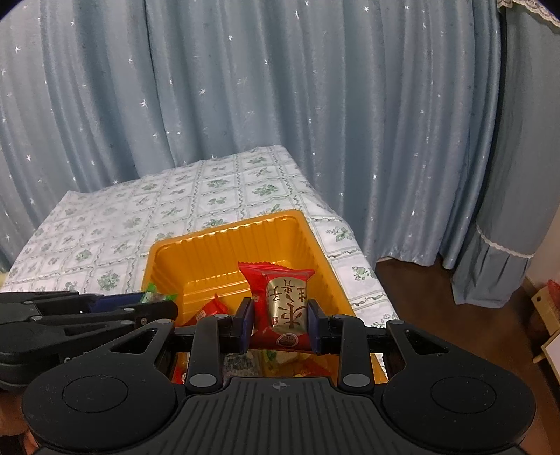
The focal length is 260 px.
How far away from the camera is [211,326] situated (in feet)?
0.284

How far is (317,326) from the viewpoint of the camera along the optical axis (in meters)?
0.103

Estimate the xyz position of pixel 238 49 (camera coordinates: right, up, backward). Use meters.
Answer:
(-0.113, 0.529, -0.572)

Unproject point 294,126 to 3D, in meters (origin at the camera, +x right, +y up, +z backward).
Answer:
(0.049, 0.376, -0.789)

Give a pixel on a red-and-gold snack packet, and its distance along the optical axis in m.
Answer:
[284, 308], 0.129 m

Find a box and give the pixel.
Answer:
(550, 329)

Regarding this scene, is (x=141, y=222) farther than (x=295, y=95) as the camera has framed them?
No

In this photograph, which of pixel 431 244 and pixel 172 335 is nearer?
pixel 172 335

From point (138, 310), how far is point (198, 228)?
12.74 inches

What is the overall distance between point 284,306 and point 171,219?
17.15 inches

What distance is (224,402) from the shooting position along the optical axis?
0.049 metres

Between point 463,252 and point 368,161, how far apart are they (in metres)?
0.757

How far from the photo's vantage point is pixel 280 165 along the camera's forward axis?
0.621m

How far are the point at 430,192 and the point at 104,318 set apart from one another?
122.8cm

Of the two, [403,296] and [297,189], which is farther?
[403,296]

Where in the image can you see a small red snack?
[210,310]

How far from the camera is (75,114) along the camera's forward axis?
1.877 feet

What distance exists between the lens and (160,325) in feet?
0.274

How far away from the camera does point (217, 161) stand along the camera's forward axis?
712mm

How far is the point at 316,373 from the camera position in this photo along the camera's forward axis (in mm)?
232
